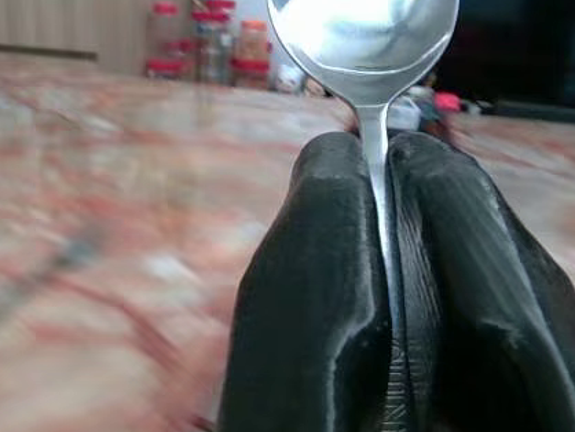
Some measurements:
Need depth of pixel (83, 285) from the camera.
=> About 33.5 cm from the camera.
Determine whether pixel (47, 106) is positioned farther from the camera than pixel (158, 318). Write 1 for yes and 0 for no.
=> 1
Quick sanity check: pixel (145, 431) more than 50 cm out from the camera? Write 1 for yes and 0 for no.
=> 0
